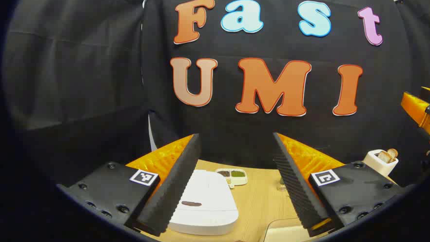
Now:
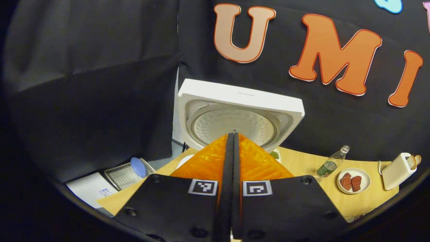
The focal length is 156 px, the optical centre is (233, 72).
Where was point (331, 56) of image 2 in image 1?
[267, 90]
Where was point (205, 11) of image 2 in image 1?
[164, 63]
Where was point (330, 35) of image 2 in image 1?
[263, 73]
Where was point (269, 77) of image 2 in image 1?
[223, 114]
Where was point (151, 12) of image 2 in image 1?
[119, 69]
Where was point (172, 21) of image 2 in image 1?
[137, 74]
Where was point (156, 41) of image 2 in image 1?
[126, 93]
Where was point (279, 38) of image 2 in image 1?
[223, 82]
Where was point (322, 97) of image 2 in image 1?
[269, 123]
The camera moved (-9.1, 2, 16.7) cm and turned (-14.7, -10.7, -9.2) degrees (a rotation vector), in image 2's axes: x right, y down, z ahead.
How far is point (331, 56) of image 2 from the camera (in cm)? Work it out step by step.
Same point in image 1: (267, 90)
Lens distortion: too large to triangulate
Depth ~ 52.9 cm
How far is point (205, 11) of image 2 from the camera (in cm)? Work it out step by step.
Same point in image 1: (164, 63)
Lens distortion: too large to triangulate
Depth ~ 83.2 cm
